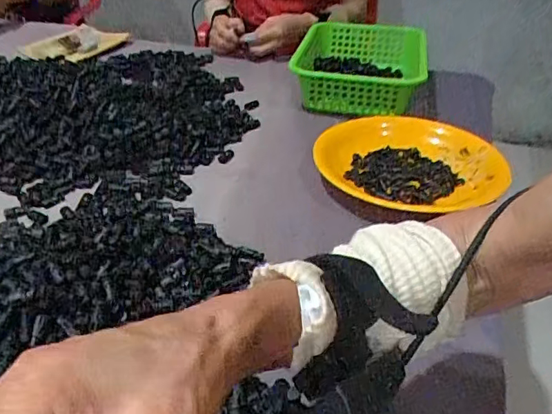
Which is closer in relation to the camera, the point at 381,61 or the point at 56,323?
the point at 56,323

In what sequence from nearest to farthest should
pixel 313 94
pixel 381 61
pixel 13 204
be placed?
pixel 13 204
pixel 313 94
pixel 381 61

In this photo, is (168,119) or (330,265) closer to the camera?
(330,265)

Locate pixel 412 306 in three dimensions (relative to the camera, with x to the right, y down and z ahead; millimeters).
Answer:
(79, 57, 301)

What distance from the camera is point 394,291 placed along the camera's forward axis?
29.5cm

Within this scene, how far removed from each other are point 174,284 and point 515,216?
313 mm

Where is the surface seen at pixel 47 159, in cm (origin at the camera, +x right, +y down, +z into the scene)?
(-30.7, -6.5, 69.3)

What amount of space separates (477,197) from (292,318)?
463 millimetres

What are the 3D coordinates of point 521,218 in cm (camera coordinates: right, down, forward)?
(14.1, 0.7, 30.1)

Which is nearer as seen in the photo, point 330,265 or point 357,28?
point 330,265

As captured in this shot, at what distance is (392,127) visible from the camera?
2.545 feet

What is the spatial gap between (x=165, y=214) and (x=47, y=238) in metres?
0.141

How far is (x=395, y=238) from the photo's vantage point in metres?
0.326

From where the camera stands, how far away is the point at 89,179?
0.688m

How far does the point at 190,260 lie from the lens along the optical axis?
519 millimetres

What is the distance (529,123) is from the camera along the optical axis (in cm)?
183.2

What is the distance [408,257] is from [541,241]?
0.072m

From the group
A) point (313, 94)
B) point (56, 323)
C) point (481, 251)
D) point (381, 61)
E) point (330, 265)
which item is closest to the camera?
point (330, 265)

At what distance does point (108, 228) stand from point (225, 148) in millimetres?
271

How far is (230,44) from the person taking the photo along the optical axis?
1099 mm

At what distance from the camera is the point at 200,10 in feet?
4.404

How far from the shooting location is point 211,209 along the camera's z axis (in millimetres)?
657

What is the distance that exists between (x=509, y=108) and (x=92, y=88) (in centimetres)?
145.7
